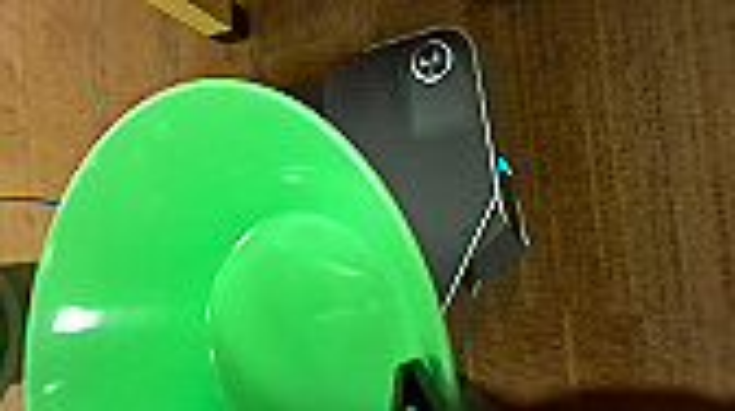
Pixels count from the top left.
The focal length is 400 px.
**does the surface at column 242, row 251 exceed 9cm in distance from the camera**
Yes

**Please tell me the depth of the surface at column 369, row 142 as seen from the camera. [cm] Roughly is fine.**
The depth is 55cm.

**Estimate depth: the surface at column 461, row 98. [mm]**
Close to 501mm.

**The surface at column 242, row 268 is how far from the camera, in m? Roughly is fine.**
0.18m.

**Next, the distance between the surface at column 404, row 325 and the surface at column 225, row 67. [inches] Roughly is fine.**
Somewhere around 41in.

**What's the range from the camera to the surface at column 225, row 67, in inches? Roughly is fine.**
Maybe 40in.

